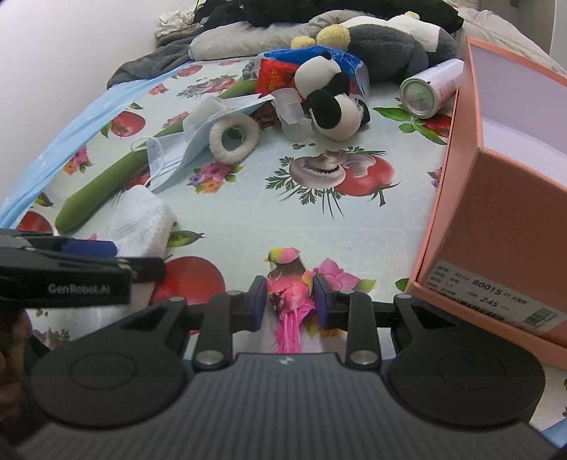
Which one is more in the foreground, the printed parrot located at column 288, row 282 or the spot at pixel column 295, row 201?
The printed parrot located at column 288, row 282.
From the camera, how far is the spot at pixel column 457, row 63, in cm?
32.7cm, roughly.
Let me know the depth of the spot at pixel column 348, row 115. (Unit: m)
It's 0.255m away.
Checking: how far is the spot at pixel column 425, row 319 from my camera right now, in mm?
Its depth is about 76mm.
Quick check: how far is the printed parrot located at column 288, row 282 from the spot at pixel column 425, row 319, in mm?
They're about 78mm apart.
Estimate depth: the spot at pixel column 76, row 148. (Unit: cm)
About 40.7cm from the camera.
